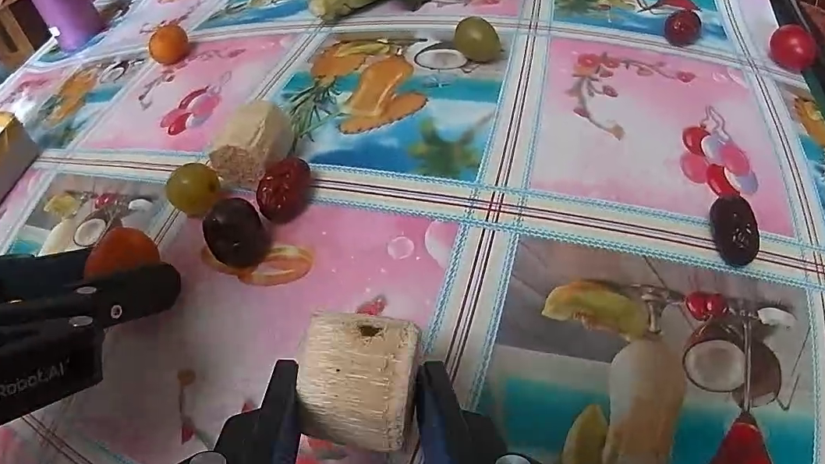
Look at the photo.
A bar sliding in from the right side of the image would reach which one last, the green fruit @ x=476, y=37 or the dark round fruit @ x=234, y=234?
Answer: the dark round fruit
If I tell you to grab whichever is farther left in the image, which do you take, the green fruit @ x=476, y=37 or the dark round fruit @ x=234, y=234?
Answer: the dark round fruit
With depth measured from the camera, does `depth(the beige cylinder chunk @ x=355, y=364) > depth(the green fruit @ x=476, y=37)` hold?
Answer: no
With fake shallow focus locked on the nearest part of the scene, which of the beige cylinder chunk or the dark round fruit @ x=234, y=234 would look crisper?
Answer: the beige cylinder chunk
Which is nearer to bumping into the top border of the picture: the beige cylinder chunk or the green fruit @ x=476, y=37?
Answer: the green fruit
